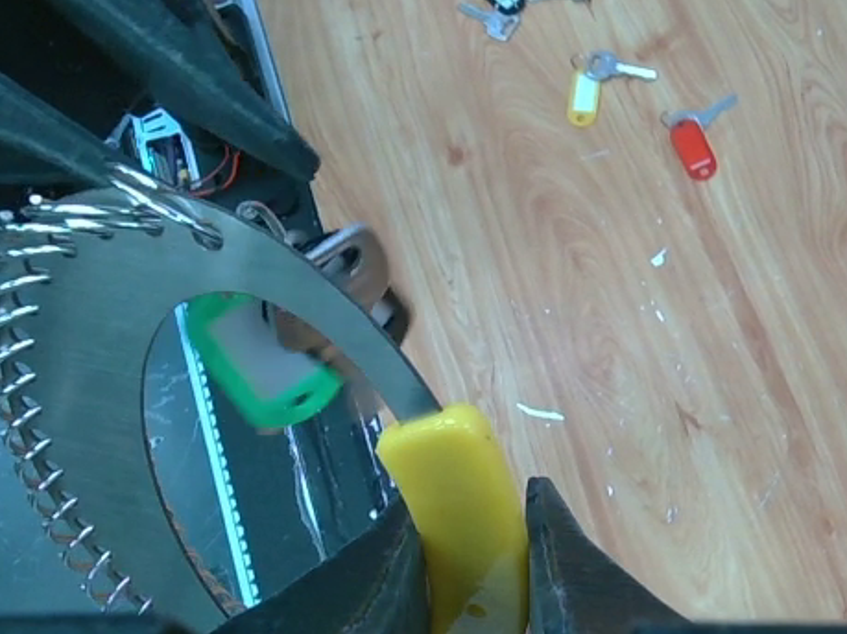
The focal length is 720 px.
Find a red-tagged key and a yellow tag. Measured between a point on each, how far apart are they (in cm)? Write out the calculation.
Red-tagged key: at (691, 142), depth: about 51.5 cm
Yellow tag: at (587, 91), depth: about 53.7 cm
Offset across the image: about 8.6 cm
Depth offset = 53.7 - 51.5 = 2.2 cm
Straight-line distance = sqrt(offset across the image^2 + depth offset^2) = sqrt(8.6^2 + 2.2^2) = 8.9 cm
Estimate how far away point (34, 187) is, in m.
0.170
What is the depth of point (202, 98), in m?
0.155
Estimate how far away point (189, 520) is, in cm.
52.2
